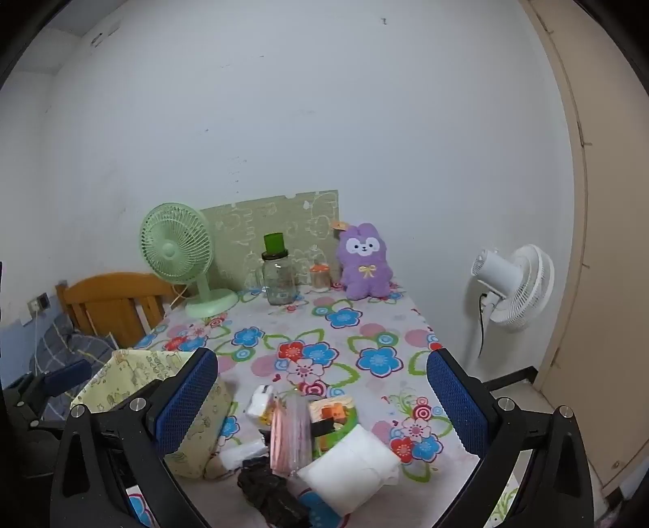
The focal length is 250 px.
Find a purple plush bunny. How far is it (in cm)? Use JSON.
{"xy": [361, 248], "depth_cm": 66.4}
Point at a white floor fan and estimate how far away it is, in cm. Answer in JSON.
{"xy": [519, 281], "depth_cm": 57.3}
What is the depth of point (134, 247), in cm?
75.2
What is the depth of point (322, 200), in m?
0.717
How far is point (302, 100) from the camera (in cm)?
60.8
